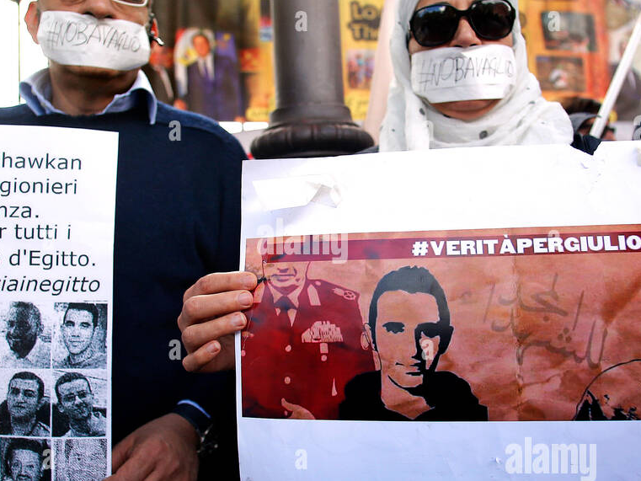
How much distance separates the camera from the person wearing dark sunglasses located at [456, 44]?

about 0.913 m

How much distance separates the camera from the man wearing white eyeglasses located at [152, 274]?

about 0.848 m

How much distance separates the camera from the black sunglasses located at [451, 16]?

about 0.921 m

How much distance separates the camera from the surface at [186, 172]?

about 0.890 m

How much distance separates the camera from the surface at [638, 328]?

about 0.721 m

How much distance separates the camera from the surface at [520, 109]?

about 0.931 m

